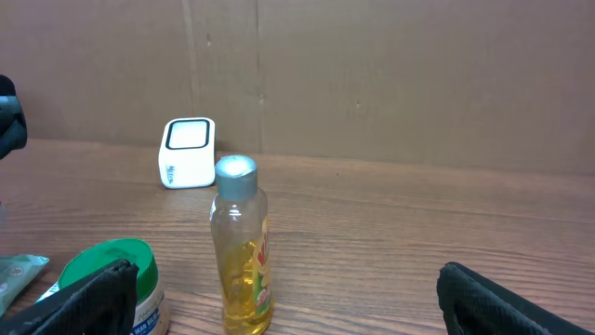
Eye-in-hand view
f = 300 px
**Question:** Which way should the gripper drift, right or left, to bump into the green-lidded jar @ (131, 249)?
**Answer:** left

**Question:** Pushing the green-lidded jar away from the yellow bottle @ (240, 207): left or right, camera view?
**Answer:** left

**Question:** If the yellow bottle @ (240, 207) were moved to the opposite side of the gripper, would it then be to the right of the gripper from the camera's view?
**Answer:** yes

